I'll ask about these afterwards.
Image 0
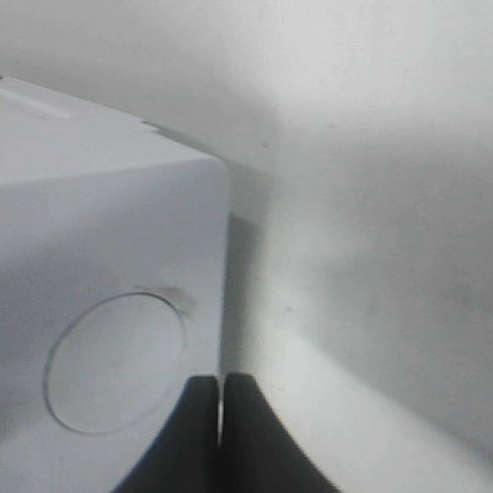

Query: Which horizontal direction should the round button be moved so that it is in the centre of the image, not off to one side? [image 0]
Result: right
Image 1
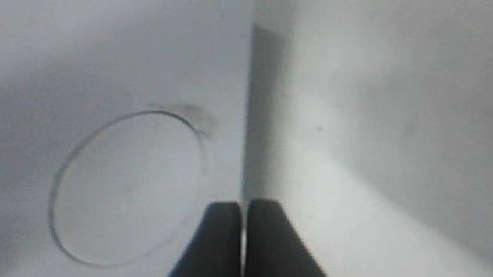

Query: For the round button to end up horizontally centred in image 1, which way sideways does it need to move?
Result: right
